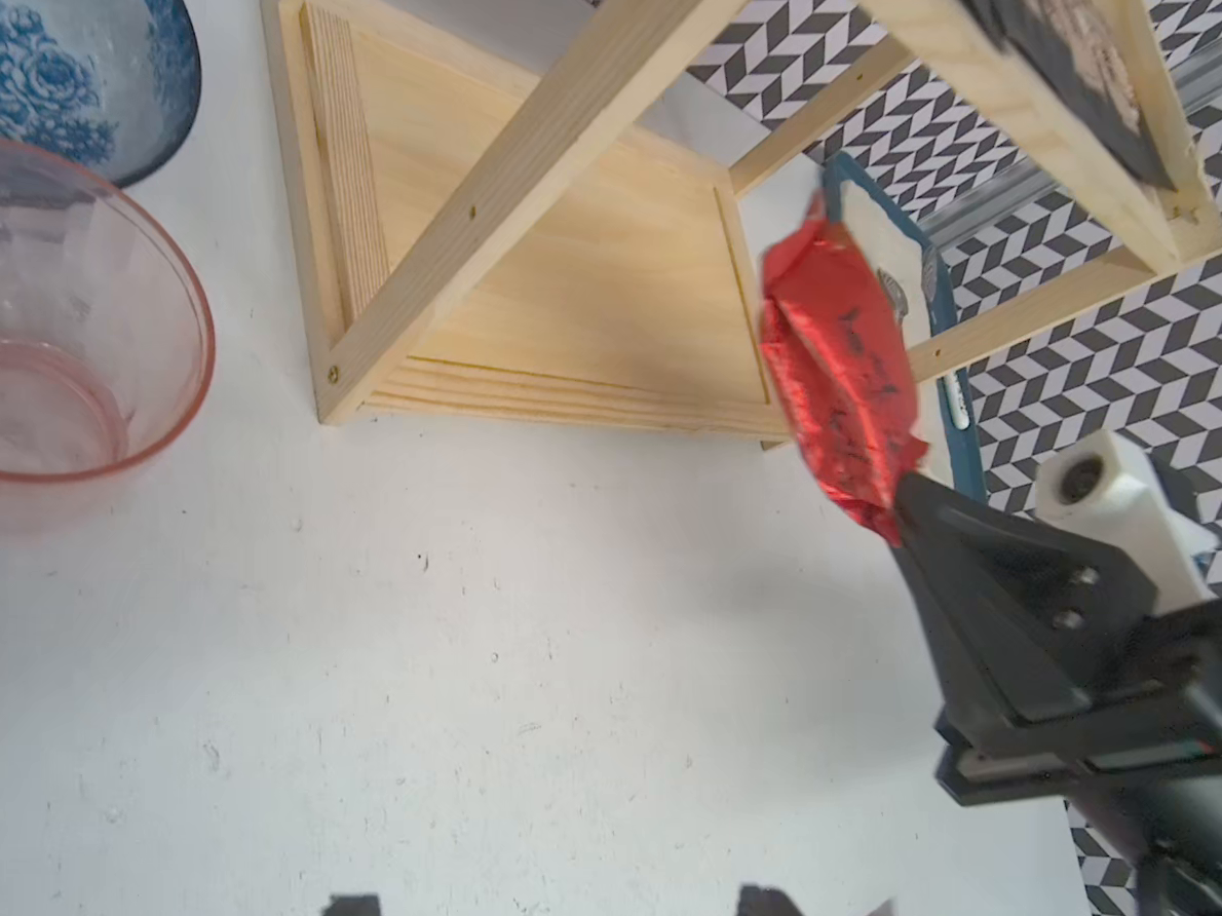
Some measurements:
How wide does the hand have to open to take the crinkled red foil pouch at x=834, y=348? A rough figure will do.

4 centimeters

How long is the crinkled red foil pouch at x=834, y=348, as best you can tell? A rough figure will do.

9 centimeters

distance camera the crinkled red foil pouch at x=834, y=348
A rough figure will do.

20 centimeters

